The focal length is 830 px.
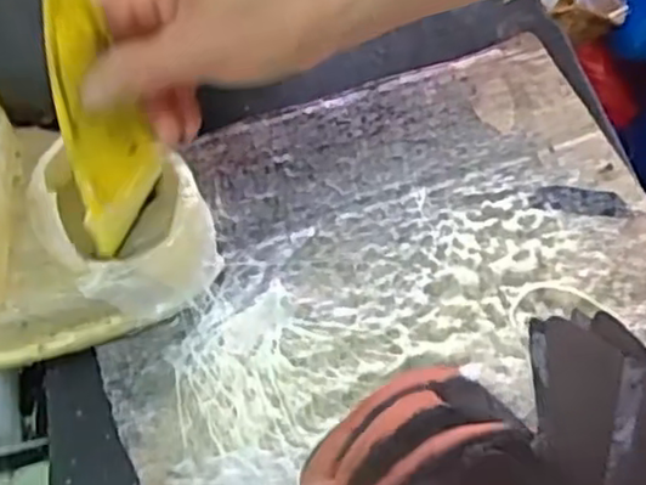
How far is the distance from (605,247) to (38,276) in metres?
0.26

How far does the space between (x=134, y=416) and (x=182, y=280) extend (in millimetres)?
62

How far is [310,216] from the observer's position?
413 mm

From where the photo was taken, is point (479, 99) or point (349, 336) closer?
point (349, 336)

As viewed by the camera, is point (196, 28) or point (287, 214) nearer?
point (196, 28)

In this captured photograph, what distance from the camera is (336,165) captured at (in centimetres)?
42.6

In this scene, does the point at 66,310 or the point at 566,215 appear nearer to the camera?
the point at 66,310

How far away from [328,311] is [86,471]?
0.413 ft

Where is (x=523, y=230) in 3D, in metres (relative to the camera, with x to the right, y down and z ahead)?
(0.097, -0.006, 0.406)

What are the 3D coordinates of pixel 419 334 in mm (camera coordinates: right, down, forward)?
(43, 41, 377)

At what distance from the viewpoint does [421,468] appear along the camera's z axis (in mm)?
326

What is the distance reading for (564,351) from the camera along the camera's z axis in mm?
364

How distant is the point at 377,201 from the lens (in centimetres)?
41.7

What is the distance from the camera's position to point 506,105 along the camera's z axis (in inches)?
17.61

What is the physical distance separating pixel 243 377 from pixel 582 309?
0.15m

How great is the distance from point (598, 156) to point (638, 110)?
61.1 centimetres

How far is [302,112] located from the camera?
44.2cm

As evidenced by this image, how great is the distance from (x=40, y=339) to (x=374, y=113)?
0.20 metres

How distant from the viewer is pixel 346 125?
1.441 ft

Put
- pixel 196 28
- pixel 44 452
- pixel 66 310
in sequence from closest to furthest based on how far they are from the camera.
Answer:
pixel 196 28, pixel 66 310, pixel 44 452

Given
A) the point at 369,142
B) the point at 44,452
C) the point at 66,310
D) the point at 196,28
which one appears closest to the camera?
the point at 196,28

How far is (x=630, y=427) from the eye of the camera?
1.109 ft

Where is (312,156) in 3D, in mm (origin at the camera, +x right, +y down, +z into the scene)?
(-5, -45, 429)
